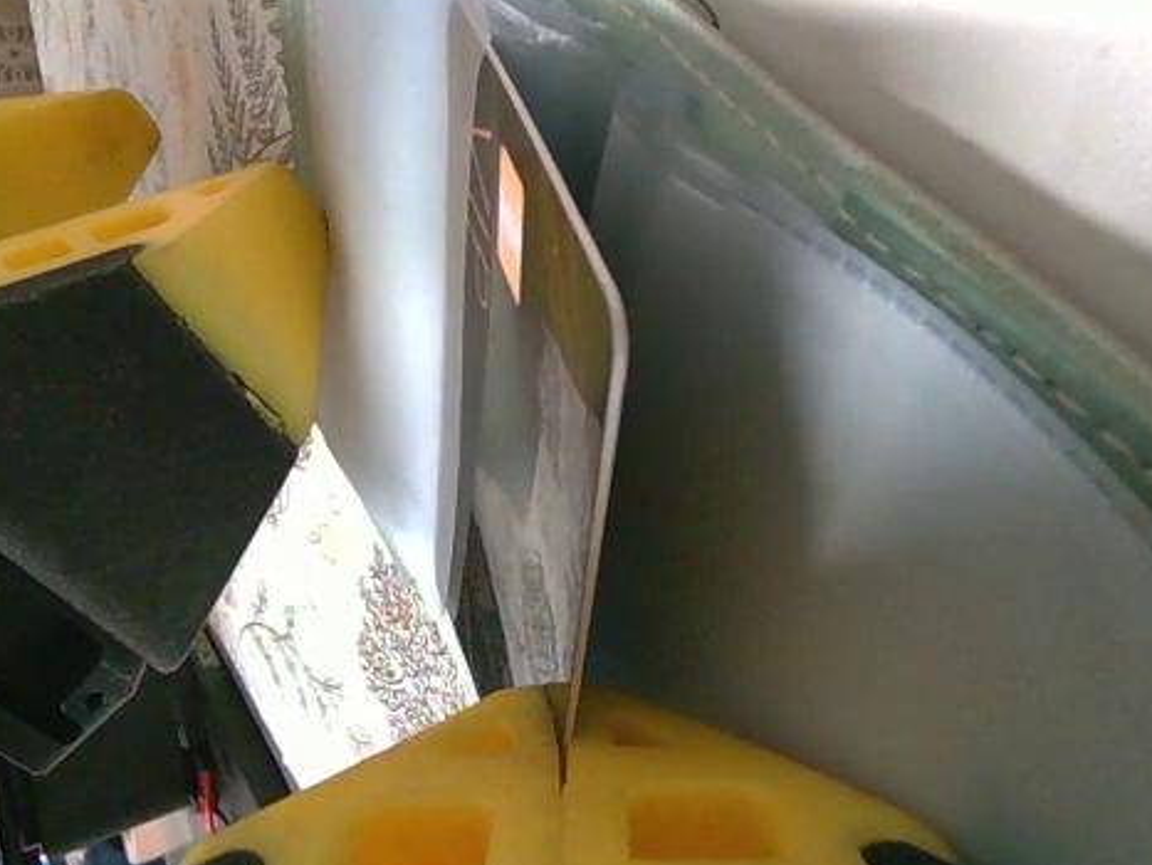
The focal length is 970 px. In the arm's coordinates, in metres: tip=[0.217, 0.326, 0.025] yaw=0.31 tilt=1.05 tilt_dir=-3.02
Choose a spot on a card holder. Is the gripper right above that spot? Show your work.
Card holder: pixel (1135, 455)
Where the gripper would land: (651, 699)
Gap right in the picture ≈ 0.042 m
Gap up in the picture ≈ 0.040 m
Picture right, in the arm's axes = (cos(yaw), sin(yaw)) = (cos(0.31), sin(0.31)) = (0.952, 0.305)
Picture up, in the arm's axes = (-sin(yaw), cos(yaw)) = (-0.305, 0.952)
Move = gap right × picture right + gap up × picture up = 0.042 × (0.952, 0.305) + 0.040 × (-0.305, 0.952) = (0.028, 0.051) m
Goal = tip + move = (0.217, 0.326) + (0.028, 0.051) = (0.245, 0.377) m
Distance to move = √(0.028² + 0.051²) = 0.058 m
Lined up (within 0.02 m)? 0.058 ≥ 0.02, so no
